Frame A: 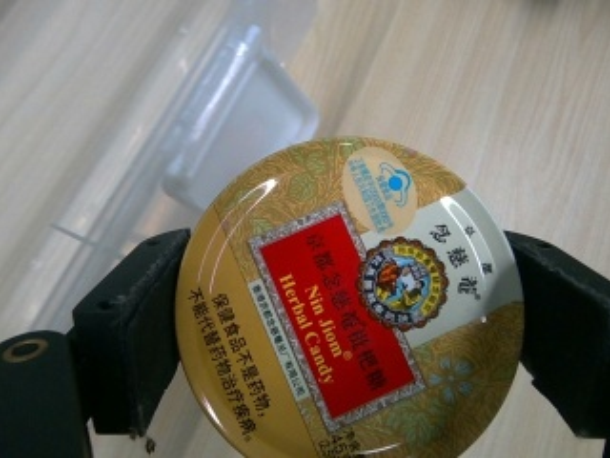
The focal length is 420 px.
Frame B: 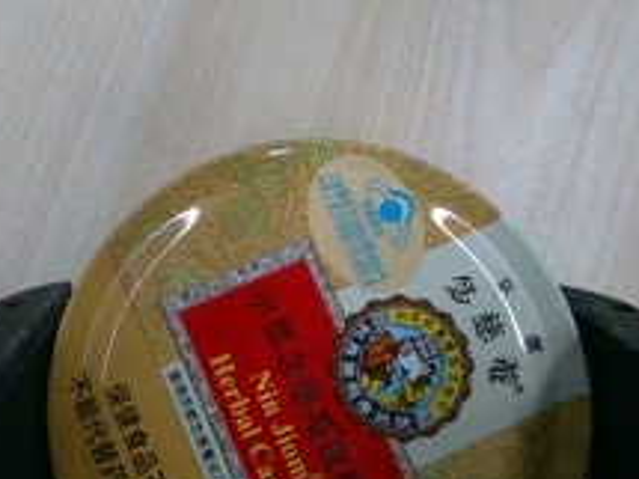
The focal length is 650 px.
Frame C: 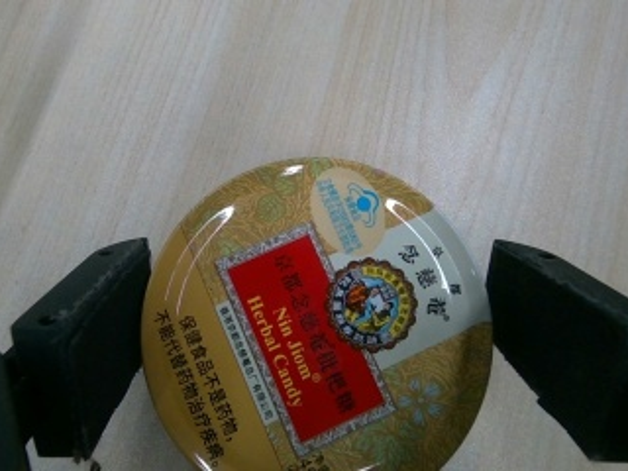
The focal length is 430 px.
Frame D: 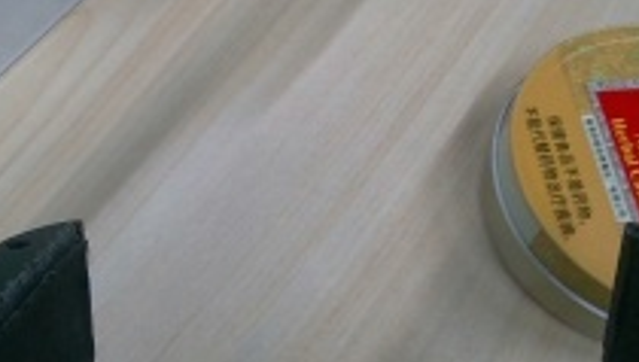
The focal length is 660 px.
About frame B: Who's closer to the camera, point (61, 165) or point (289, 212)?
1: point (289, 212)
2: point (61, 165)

1

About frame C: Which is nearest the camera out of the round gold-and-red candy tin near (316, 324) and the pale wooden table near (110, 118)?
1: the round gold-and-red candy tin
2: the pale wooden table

1

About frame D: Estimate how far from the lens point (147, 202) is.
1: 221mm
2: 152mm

2

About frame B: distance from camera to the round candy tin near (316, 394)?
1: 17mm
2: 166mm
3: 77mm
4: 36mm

3

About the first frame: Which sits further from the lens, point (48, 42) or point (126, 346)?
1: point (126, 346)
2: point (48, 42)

2

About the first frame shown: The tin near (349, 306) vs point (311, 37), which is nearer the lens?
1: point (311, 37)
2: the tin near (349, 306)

2

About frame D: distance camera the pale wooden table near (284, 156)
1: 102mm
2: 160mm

2

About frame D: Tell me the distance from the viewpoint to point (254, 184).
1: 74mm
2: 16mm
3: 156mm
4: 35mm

3

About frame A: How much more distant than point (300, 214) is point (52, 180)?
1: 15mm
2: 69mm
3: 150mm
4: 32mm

3

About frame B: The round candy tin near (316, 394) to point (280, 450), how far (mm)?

8mm

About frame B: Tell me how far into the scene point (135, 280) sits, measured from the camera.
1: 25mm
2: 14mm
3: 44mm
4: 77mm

4

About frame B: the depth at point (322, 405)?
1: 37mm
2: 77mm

2

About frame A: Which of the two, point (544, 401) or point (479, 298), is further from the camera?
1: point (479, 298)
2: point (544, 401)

2

